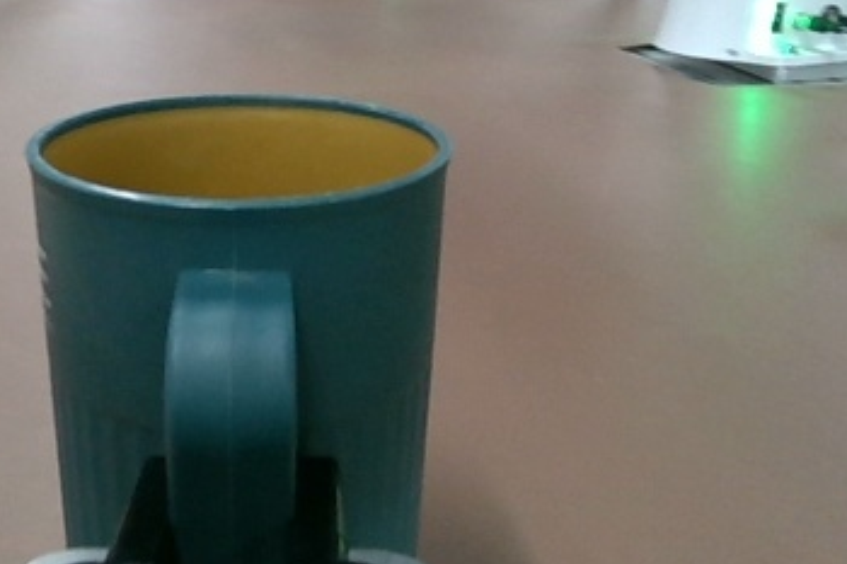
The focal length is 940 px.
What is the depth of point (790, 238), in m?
0.459
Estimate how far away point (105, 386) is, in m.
0.154
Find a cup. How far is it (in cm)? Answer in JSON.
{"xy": [238, 245], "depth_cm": 14.1}
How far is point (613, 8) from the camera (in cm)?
130.0
